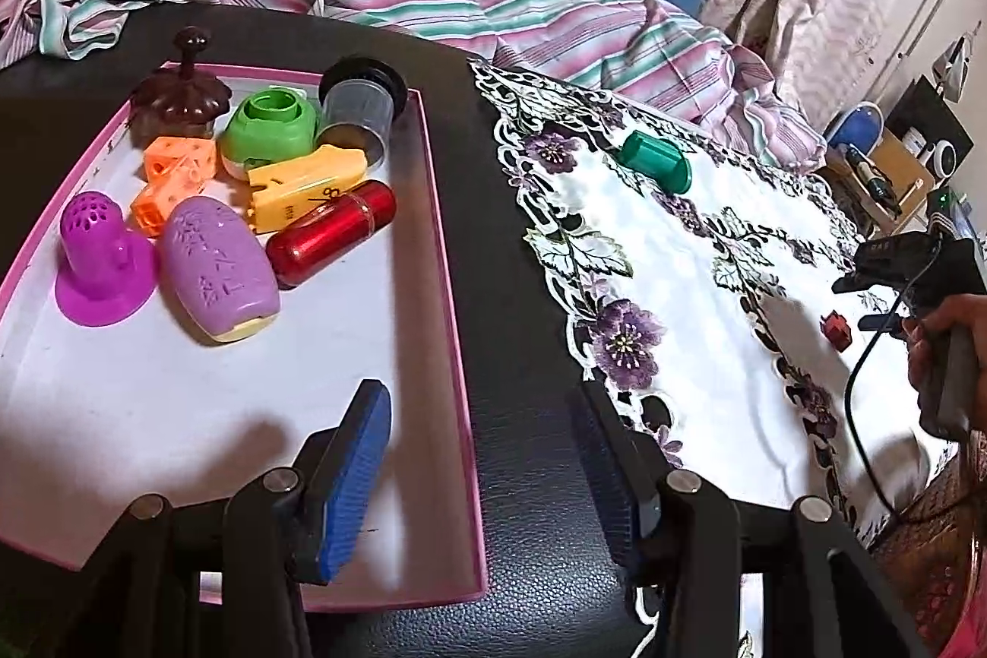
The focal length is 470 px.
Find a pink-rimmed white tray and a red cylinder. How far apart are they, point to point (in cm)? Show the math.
Pink-rimmed white tray: pixel (201, 412), depth ≈ 14.5 cm
Red cylinder: pixel (324, 234), depth ≈ 19.9 cm
Offset across the image ≈ 7.7 cm
Depth offset = 19.9 - 14.5 = 5.4 cm
Distance = √(offset across the image² + depth offset²) = √(7.7² + 5.4²) = 9.4 cm
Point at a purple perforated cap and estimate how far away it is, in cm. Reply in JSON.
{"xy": [109, 265], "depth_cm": 14.7}
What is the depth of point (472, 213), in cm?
28.0
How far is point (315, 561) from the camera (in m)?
0.06
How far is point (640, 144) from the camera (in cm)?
39.0
